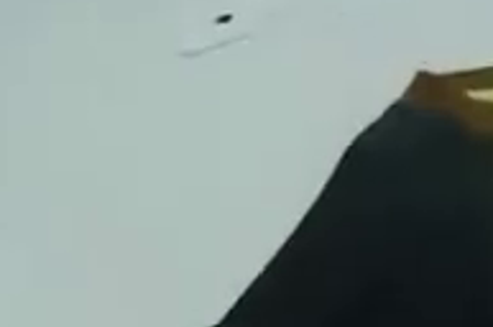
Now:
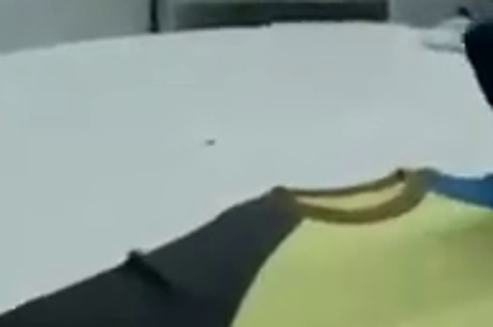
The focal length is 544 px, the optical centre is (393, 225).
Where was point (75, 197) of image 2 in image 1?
out of view
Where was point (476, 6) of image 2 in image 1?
out of view
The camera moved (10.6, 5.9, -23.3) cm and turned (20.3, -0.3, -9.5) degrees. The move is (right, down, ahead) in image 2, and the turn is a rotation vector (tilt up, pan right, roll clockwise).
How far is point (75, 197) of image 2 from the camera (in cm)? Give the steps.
In image 1: out of view, so can't triangulate
Depth by eye ≈ 39.9 cm
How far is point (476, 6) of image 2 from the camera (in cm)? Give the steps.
In image 1: out of view, so can't triangulate
Depth by eye ≈ 251.4 cm
